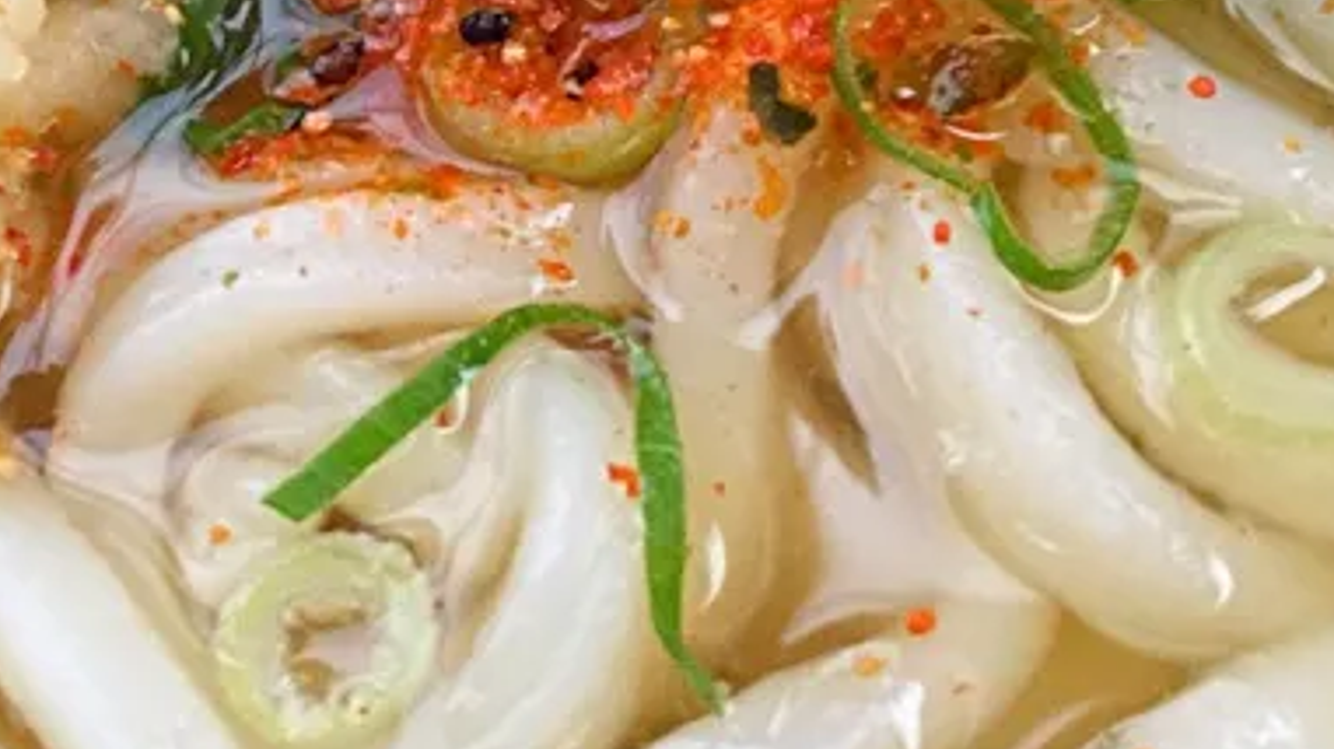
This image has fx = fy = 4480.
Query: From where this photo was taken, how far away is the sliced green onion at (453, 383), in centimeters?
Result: 25.1 cm
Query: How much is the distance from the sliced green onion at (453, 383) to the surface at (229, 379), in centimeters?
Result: 1.5 cm
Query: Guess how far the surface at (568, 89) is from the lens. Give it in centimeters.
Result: 26.8 cm
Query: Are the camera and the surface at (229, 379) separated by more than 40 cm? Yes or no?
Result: no
